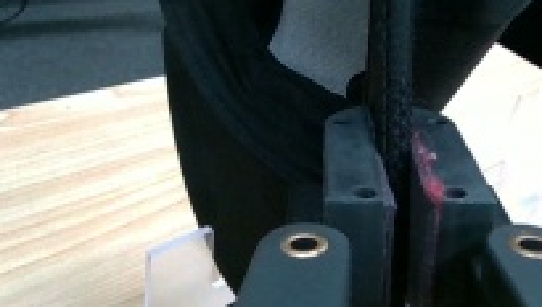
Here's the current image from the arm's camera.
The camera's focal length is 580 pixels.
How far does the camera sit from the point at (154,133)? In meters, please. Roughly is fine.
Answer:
0.38 m or so.
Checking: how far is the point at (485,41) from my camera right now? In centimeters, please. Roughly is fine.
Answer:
It's roughly 11 cm from the lens.
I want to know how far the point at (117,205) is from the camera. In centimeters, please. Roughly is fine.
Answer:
Roughly 33 cm.
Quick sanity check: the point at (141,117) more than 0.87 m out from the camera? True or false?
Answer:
false
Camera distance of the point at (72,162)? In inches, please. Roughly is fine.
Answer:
14 in or so.
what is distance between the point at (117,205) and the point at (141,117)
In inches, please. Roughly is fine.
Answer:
Approximately 3 in.
